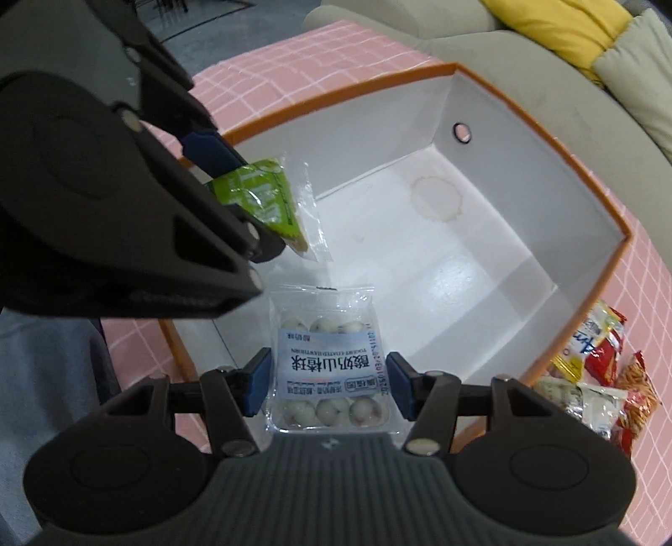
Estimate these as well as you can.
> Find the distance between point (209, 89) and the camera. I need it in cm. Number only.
35.8
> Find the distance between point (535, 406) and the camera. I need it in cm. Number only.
6.6
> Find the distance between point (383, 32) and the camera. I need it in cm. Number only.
47.8
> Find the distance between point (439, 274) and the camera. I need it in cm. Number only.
26.2
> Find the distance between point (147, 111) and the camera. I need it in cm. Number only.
9.5
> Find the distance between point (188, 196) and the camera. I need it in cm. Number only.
7.8
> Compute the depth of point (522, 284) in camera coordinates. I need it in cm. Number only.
25.8
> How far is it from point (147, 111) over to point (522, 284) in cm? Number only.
30.8
